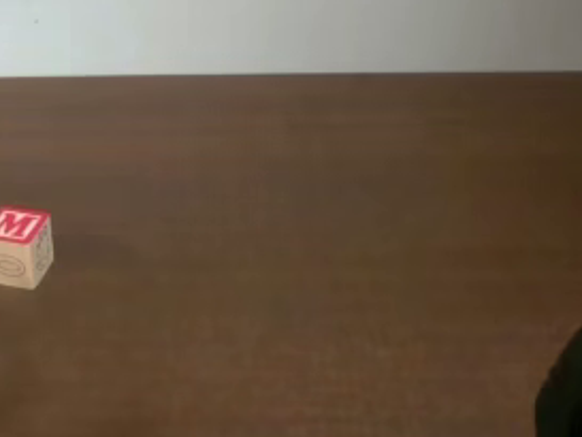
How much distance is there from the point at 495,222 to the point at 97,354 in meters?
0.263

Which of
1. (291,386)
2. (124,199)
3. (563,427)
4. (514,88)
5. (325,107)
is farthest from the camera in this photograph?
(514,88)

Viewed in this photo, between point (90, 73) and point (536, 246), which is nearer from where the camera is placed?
point (536, 246)

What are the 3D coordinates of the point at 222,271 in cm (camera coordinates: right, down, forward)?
(-3.9, 3.0, 39.4)

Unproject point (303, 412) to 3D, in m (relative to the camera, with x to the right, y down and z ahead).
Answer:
(0.004, 0.084, 0.319)

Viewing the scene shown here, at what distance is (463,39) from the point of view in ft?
2.147

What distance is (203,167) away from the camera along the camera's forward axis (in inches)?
19.20

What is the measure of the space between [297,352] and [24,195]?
8.35 inches

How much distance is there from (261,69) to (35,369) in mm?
390

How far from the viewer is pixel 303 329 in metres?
0.363

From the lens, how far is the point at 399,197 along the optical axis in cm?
48.0

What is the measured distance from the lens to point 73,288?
366 millimetres

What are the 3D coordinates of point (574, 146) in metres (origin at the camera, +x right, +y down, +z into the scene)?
(0.206, -0.056, 0.564)

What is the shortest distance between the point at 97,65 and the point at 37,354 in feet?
1.135

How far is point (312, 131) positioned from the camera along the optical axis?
547mm

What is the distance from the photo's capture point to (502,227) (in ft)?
1.511

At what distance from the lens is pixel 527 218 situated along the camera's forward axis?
18.63 inches

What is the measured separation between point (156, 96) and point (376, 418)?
350 mm

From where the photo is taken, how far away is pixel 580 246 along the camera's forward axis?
1.490 feet

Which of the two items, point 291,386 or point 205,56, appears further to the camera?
point 205,56

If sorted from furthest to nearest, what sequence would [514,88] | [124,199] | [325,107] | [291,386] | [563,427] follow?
[514,88], [325,107], [124,199], [291,386], [563,427]

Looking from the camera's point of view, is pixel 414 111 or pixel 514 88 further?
pixel 514 88

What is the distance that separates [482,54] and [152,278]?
0.421m
